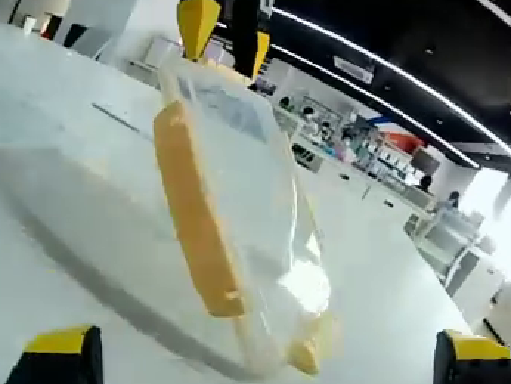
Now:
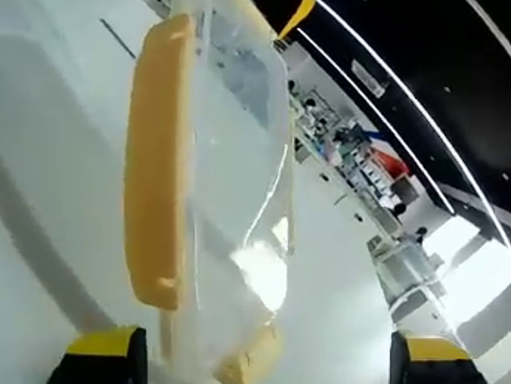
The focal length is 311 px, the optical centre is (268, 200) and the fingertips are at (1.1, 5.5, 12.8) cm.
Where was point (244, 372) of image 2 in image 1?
[313, 355]
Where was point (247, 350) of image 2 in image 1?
[311, 337]
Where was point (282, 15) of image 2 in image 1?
[247, 60]
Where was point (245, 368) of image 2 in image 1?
[313, 351]
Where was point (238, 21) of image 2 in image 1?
[215, 82]
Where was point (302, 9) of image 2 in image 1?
[261, 48]
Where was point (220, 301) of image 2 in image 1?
[278, 303]
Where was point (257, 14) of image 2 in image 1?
[228, 70]
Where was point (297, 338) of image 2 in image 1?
[358, 324]
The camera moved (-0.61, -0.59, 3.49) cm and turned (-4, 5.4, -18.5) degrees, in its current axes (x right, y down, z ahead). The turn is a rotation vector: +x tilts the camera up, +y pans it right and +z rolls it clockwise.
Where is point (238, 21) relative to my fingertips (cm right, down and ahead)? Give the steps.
In image 1: (215, 82)
Lens distortion: too large to triangulate
Estimated depth ≈ 14.5 cm
Right of the camera ≈ -1.6 cm
Down from the camera ≈ -9.5 cm
Offset = (right, down, depth) − fingertips = (-1.6, -9.5, 14.5) − (1.1, 5.5, 12.8) = (-2.7, -15.0, 1.7) cm
Between the fingers? no
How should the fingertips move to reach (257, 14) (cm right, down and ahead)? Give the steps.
In image 1: (228, 70)
Lens distortion: too large to triangulate
Estimated depth ≈ 17.0 cm
Right of the camera ≈ -0.7 cm
Down from the camera ≈ -11.7 cm
Offset = (right, down, depth) − fingertips = (-0.7, -11.7, 17.0) − (1.1, 5.5, 12.8) = (-1.8, -17.2, 4.2) cm
Between the fingers? no
